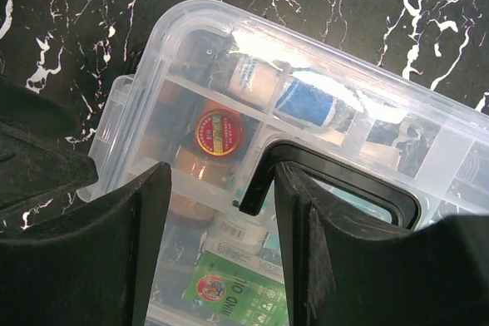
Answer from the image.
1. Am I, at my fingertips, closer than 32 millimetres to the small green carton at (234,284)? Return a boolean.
false
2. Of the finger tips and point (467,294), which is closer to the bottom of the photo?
point (467,294)
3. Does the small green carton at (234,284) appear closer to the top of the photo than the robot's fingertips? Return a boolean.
false
